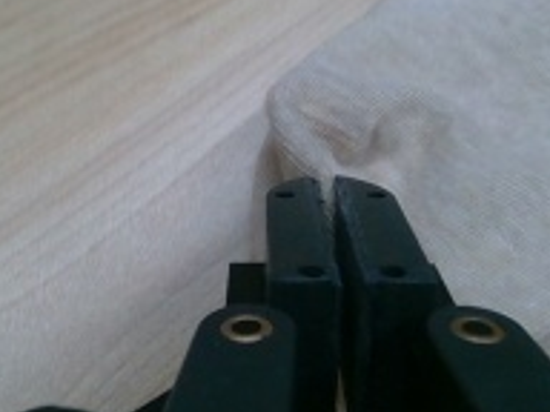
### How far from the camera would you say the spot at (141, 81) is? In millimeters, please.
153 millimeters

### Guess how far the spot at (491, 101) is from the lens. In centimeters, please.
14.5 centimeters

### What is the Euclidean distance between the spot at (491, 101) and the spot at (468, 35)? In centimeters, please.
2.3 centimeters

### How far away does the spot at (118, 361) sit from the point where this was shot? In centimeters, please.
12.2 centimeters

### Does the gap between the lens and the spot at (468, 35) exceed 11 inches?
No

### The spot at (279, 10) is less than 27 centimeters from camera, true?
Yes

